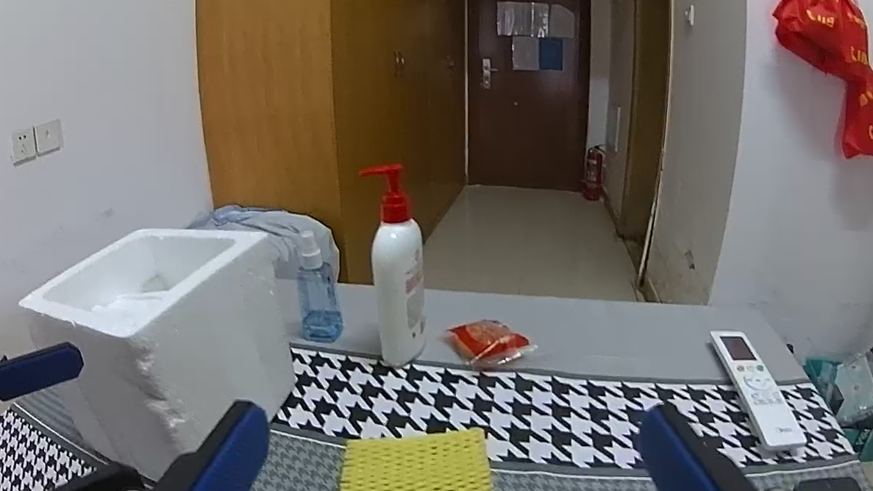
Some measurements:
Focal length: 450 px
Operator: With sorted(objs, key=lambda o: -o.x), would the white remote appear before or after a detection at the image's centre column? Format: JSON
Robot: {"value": "before"}
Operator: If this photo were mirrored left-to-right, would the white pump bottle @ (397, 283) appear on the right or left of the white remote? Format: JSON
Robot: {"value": "right"}
